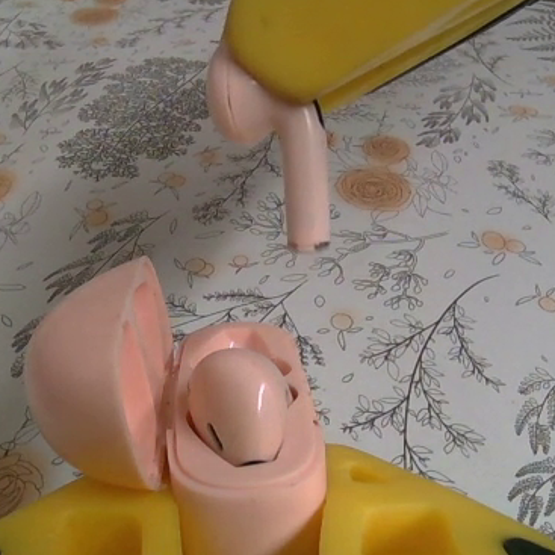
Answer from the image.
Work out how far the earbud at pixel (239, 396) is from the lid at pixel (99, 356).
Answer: 0.017 m.
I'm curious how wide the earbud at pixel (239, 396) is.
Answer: 0.012 m.
